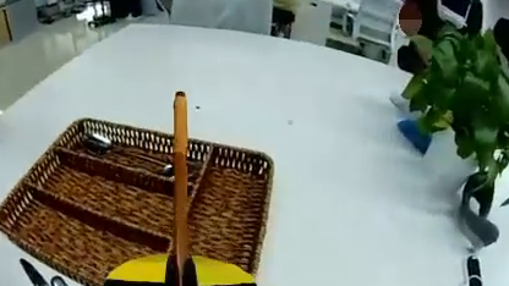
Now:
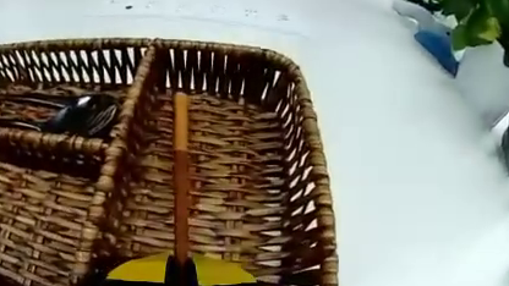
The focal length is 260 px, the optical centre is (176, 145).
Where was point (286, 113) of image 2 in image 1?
[267, 181]
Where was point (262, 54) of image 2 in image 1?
[259, 154]
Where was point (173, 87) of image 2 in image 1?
[219, 163]
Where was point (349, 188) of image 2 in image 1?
[296, 219]
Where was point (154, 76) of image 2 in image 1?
[211, 159]
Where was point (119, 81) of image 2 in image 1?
[194, 157]
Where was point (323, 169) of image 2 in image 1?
[270, 202]
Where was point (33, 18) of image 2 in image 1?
[133, 99]
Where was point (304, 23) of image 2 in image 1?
[303, 124]
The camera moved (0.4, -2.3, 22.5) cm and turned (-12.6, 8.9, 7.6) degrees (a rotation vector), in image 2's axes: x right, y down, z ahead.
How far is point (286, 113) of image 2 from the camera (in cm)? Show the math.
In image 1: (267, 181)
Lens distortion: too large to triangulate
Depth: about 16.1 cm
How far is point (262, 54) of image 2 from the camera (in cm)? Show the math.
In image 1: (259, 154)
Lens distortion: too large to triangulate
Depth: about 15.8 cm
